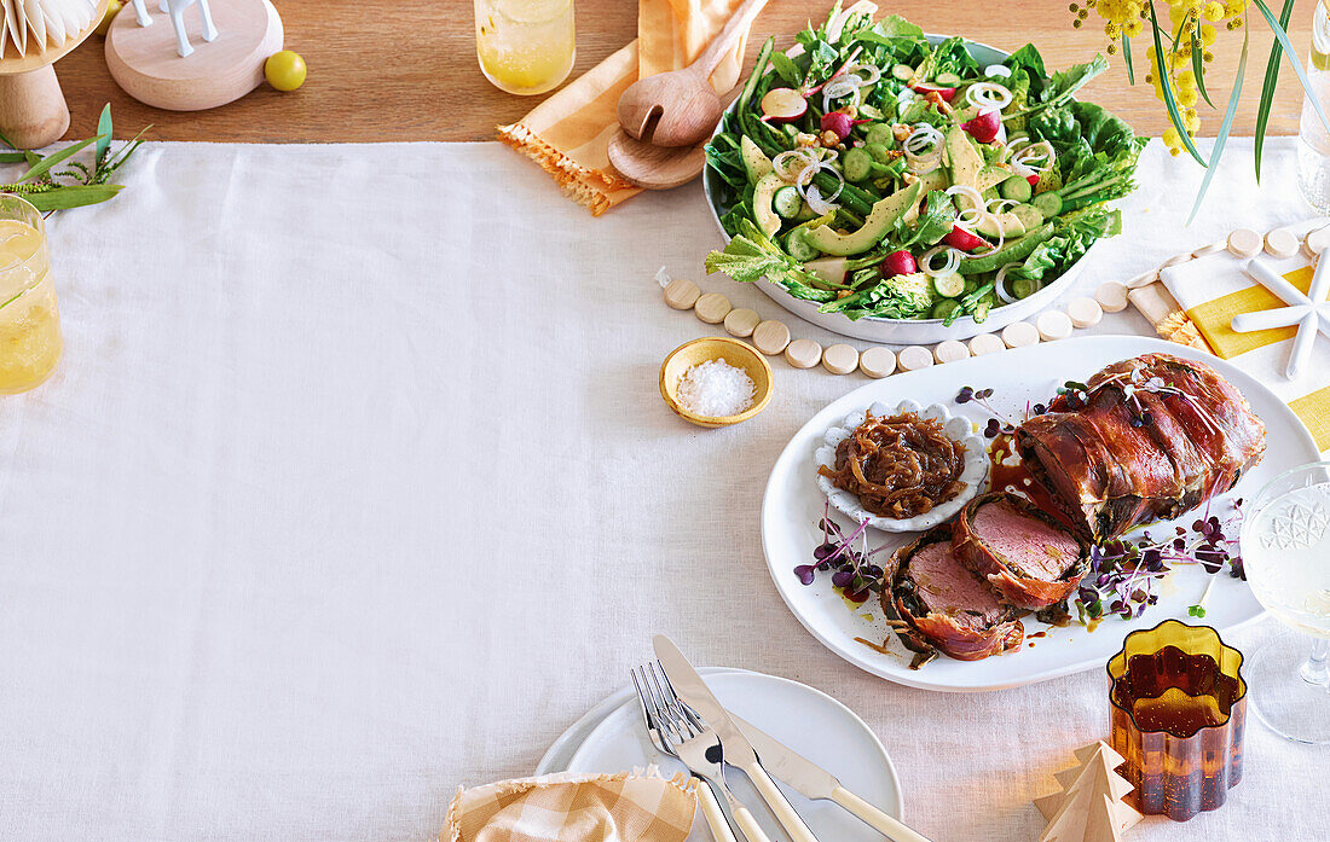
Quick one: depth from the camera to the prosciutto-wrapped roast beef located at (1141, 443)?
Close to 125 cm.

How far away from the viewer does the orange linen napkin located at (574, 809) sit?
Somewhere near 114 cm.

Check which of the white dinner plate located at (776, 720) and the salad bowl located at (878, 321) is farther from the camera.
The salad bowl is deeper.

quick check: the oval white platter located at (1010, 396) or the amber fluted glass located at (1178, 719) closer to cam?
The amber fluted glass, it seems.

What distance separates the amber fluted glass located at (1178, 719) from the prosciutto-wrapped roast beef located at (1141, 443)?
It comes to 20 cm.

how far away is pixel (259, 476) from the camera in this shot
Roughly 138 cm from the viewpoint.

